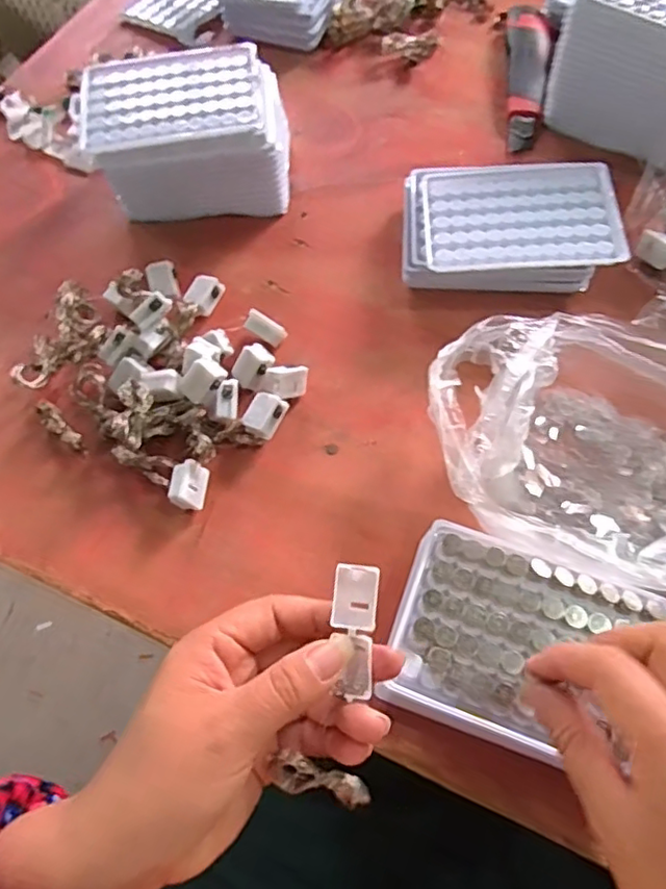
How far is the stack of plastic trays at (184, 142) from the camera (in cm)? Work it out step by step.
Opposite edges: (79, 134), (290, 136)
Physical size ≈ 16.3 cm
Size in the image = √((290 − 79)² + (136 − 134)²) = 211 px
Focal length ≈ 630 px
Depth = focal length × physical size / size in the image = 630 × 16.3 / 211 = 48.7 cm
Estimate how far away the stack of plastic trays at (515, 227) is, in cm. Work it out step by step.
Opposite edges: (402, 227), (624, 227)
Physical size ≈ 15.9 cm
Size in the image = 624 − 402 = 222 px
Depth = focal length × physical size / size in the image = 630 × 15.9 / 222 = 45.1 cm
